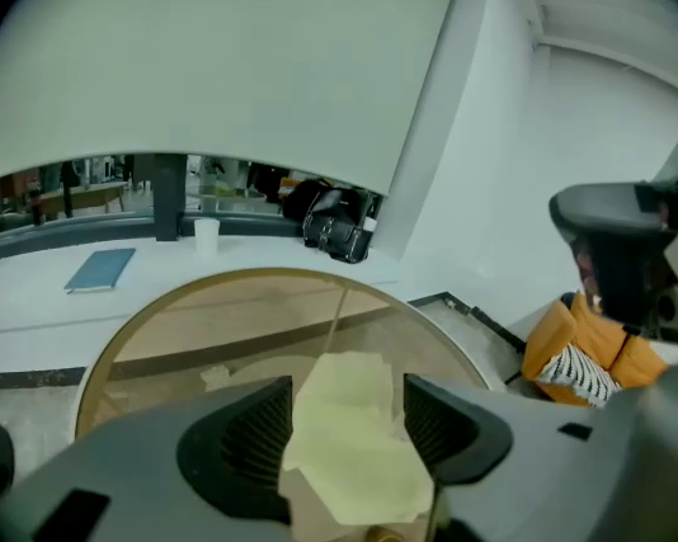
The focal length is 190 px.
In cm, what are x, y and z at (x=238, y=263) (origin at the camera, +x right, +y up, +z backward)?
(-30.8, 2.6, -55.6)

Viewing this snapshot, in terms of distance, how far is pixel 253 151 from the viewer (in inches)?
20.95

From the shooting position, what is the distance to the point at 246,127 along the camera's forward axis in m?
0.485

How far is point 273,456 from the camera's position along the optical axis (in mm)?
64

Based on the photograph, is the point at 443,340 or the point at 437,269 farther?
the point at 437,269

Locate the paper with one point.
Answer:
[353,449]

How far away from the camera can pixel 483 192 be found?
106.9 centimetres

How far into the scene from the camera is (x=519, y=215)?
116.1 cm

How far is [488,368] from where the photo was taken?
3.178 ft

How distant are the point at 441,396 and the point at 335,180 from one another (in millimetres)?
802

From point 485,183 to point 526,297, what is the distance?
994 mm

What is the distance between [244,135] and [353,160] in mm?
418

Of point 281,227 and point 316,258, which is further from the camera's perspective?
point 281,227

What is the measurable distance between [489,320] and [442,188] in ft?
4.404

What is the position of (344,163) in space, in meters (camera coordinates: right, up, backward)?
(0.018, 0.431, -0.716)

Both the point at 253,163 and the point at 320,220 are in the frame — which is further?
the point at 320,220

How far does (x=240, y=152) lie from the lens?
514 millimetres

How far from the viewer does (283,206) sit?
3.293 ft
